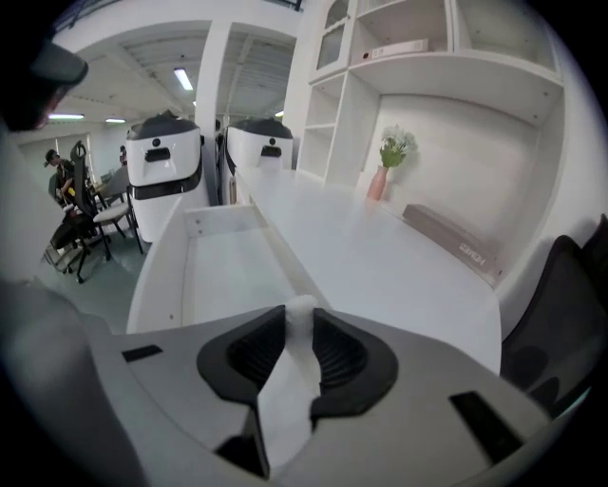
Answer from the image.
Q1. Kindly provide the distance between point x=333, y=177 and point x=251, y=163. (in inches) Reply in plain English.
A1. They're about 26.5 inches apart.

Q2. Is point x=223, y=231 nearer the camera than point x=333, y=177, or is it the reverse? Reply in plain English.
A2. Should be point x=223, y=231.

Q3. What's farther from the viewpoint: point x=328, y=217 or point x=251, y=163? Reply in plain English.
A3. Point x=251, y=163.

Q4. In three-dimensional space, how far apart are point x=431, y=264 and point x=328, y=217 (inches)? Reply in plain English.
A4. Roughly 9.3 inches in a straight line.

